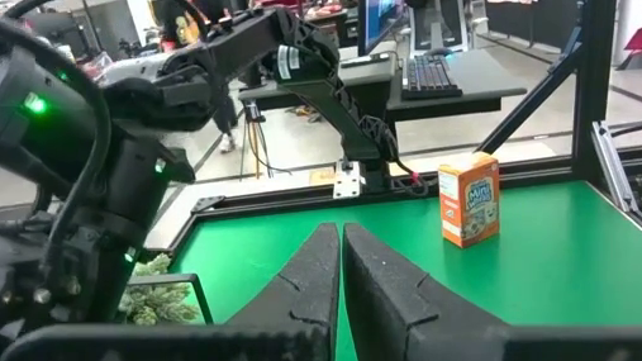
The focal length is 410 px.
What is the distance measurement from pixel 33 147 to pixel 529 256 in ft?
1.92

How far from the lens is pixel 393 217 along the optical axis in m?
0.73

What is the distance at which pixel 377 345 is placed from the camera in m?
0.07

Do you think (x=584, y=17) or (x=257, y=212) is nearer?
(x=584, y=17)

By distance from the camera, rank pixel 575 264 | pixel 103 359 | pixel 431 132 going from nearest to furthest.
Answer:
pixel 103 359, pixel 575 264, pixel 431 132

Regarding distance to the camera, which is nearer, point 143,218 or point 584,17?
point 143,218

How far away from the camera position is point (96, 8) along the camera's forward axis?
15.336 ft

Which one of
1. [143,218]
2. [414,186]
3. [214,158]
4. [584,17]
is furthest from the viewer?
[214,158]

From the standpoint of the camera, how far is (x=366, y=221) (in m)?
0.73

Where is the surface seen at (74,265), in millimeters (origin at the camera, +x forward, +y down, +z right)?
(215, 46, -133)

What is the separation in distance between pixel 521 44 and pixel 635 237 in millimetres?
5452

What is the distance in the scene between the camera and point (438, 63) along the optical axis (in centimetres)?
137.8

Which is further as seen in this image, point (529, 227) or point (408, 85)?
point (408, 85)

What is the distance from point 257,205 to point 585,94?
1.994 feet

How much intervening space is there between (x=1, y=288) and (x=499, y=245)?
590 mm

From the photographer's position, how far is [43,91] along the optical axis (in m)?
0.20

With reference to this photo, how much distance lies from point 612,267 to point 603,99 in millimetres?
293

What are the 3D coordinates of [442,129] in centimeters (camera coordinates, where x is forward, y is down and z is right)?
(334.5, -41.1, 97.7)

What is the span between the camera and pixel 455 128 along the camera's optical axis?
3332 mm

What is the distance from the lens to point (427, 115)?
3.736 ft

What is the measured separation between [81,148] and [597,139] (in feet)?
2.44

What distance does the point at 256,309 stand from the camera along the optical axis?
62mm

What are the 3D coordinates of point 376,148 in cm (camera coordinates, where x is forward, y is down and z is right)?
(71.6, -5.5, 9.6)
